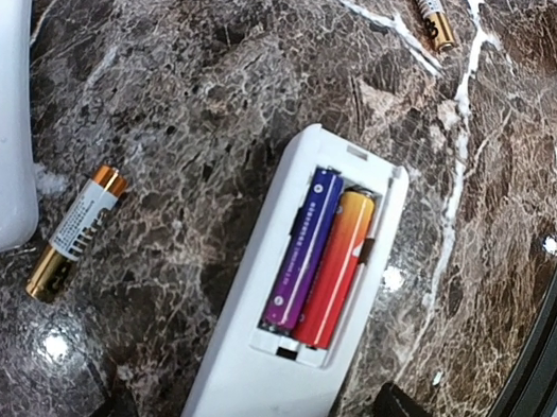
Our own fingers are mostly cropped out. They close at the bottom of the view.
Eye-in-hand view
How far is the battery at (323, 309) from the fingertips, broken down into sideways, up-down and forward-back?
17 mm to the right, 28 mm up and 11 mm forward, relative to the hand.
